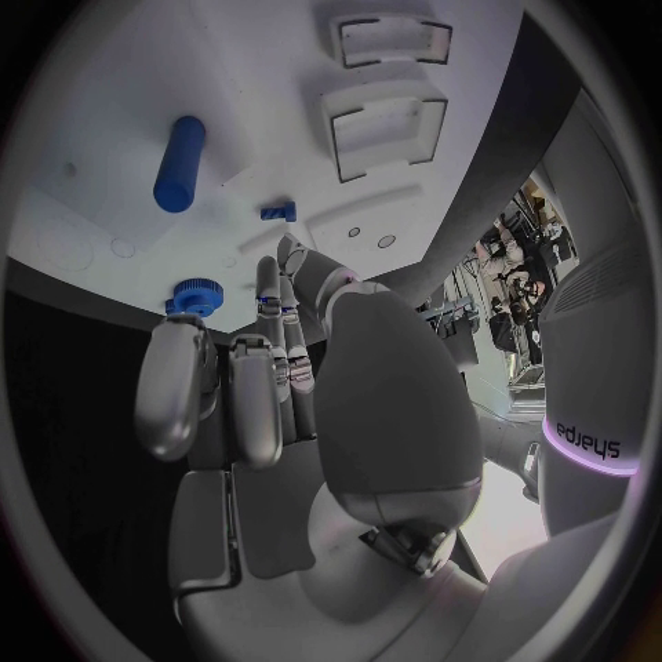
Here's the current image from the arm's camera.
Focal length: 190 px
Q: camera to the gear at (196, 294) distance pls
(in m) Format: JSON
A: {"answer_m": 0.179}
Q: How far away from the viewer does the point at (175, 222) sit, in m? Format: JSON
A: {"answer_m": 0.105}
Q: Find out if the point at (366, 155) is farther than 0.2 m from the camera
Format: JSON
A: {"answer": false}
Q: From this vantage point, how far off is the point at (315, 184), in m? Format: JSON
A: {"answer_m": 0.124}
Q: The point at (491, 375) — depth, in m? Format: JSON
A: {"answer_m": 2.140}
